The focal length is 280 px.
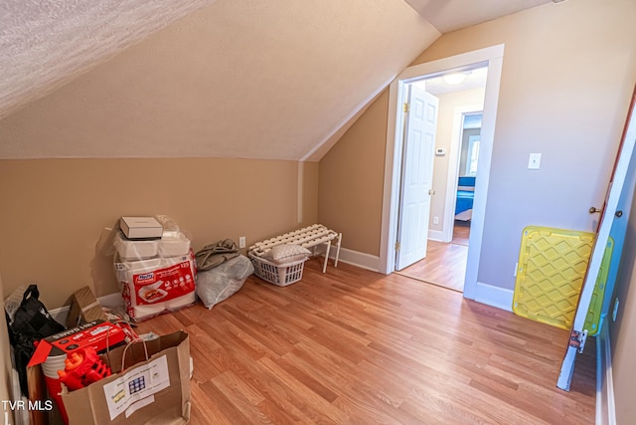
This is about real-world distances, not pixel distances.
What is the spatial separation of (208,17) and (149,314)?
1.95 metres

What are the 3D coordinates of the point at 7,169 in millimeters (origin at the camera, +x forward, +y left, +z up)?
(1689, 1851, 255)

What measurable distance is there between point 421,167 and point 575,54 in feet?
5.05

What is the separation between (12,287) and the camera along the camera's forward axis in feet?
5.78

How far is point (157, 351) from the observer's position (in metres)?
1.28

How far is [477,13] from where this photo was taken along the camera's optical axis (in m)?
2.11

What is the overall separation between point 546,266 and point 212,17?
2704mm

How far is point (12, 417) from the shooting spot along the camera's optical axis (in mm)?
1036

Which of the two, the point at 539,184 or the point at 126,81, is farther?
the point at 539,184

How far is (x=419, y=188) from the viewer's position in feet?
10.7

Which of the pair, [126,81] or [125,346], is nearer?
[125,346]

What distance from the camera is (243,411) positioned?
133 centimetres

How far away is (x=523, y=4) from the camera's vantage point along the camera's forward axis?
78.2 inches

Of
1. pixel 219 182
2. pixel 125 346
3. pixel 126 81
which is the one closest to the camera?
pixel 125 346

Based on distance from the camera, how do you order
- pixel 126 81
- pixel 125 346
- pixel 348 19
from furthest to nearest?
pixel 348 19
pixel 126 81
pixel 125 346

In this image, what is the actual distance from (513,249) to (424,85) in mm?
2562

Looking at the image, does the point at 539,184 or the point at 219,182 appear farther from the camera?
the point at 219,182

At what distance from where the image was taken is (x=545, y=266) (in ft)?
6.83

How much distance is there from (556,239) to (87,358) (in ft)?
9.12

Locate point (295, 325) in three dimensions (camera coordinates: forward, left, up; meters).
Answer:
(2.04, 0.16, -0.81)

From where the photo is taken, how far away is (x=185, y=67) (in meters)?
1.67

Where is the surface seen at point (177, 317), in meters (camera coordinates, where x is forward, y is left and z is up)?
(2.12, 1.05, -0.78)

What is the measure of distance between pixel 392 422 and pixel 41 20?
172cm
